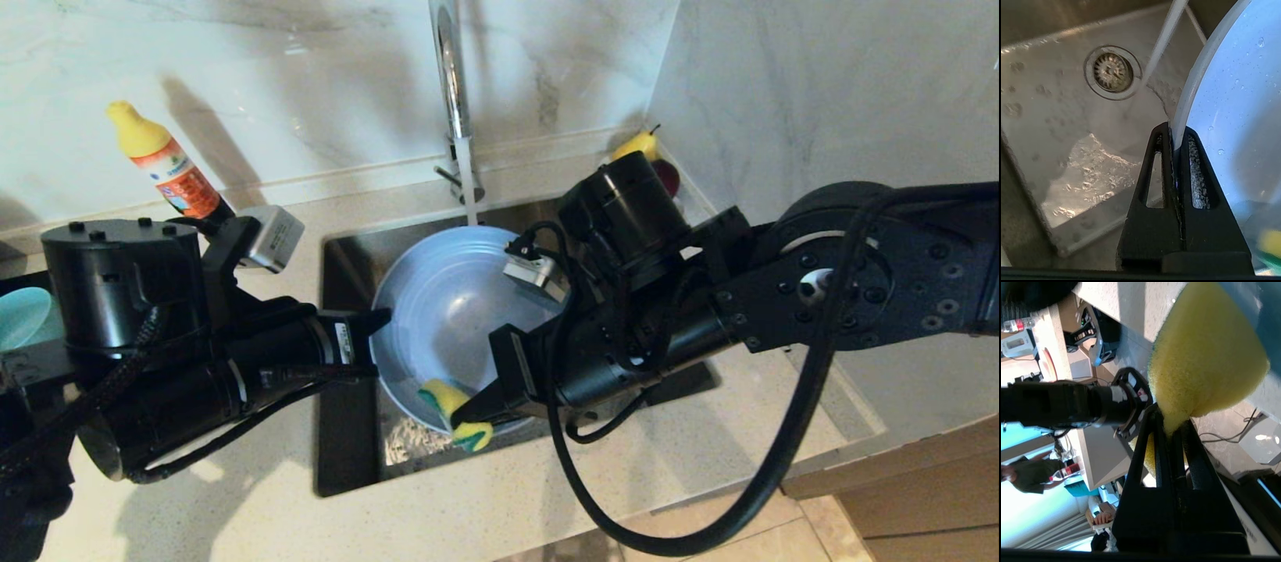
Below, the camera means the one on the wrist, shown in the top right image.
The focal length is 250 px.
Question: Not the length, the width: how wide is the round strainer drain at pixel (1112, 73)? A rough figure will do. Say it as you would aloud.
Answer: eleven centimetres

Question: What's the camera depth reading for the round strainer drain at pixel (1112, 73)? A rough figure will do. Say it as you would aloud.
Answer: fifty-two centimetres

